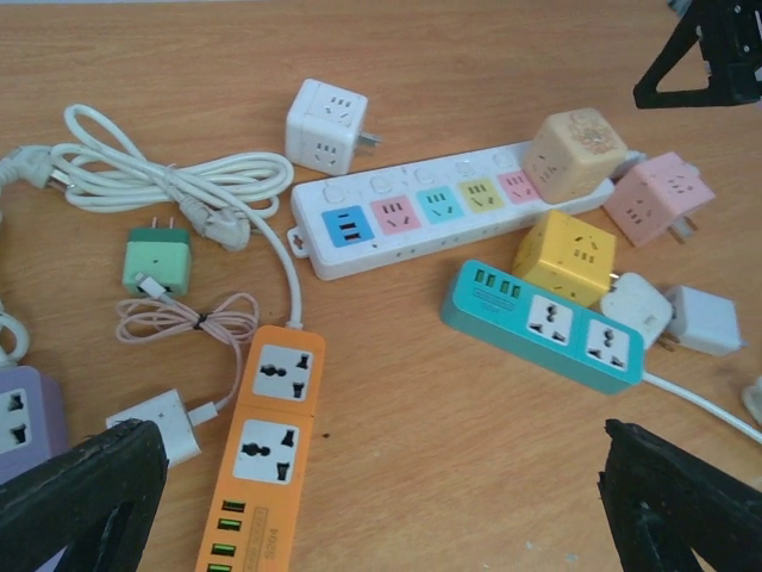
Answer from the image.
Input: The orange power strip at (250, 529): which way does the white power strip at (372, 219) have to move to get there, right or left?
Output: Left.
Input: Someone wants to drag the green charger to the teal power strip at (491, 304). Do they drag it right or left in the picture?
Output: Right.
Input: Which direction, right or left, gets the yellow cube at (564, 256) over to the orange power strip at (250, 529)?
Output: Left.
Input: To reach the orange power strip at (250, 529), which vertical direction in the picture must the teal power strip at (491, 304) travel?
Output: Down.
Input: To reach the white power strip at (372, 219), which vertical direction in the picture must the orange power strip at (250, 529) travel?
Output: Up.
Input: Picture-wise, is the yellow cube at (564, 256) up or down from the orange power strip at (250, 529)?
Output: Up.
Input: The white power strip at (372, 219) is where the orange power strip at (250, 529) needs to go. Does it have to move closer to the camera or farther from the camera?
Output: Farther.
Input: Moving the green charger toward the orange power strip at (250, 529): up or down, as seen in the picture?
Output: Down.
